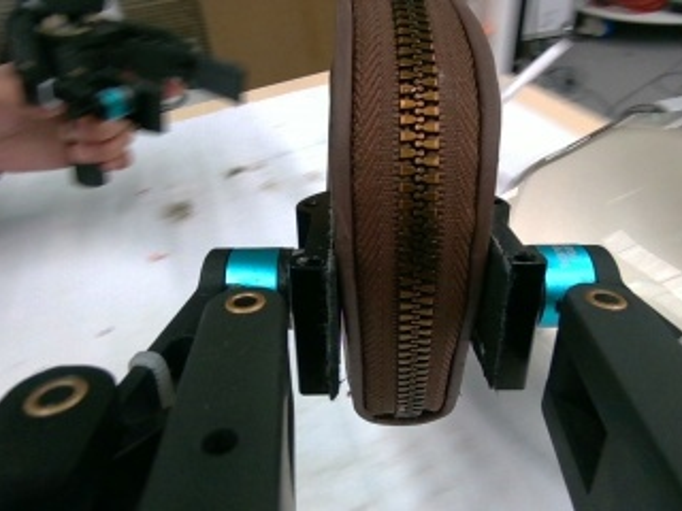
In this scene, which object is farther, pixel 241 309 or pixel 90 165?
pixel 90 165

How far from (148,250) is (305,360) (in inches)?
11.30

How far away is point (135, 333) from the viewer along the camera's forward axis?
28.3cm

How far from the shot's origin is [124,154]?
0.367 m

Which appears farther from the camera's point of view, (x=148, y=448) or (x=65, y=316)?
(x=65, y=316)

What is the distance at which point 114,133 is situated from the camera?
34.0 centimetres

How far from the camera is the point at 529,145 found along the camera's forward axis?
389mm

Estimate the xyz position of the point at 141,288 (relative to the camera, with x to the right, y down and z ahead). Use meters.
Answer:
(-0.132, 0.022, 0.313)

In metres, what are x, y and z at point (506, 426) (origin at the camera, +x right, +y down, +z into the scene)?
(0.076, 0.079, 0.208)

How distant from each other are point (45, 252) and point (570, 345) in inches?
15.20

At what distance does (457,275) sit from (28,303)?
32.4 cm

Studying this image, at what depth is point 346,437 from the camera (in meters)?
0.215

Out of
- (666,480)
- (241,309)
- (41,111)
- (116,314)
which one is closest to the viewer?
(666,480)

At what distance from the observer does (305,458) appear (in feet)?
0.690

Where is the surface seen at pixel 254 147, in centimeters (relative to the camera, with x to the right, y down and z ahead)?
(-8.2, -10.3, 44.5)

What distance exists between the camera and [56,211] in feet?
1.319

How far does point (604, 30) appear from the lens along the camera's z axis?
2454 millimetres

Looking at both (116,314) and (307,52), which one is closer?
(116,314)

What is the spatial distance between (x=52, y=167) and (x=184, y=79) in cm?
13.9

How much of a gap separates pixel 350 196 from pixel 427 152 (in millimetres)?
16

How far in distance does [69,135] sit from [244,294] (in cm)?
33.4

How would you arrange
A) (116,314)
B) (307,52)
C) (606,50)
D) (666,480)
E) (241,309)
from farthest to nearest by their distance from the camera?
(606,50) > (307,52) > (116,314) > (241,309) > (666,480)

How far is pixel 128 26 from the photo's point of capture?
0.326 m
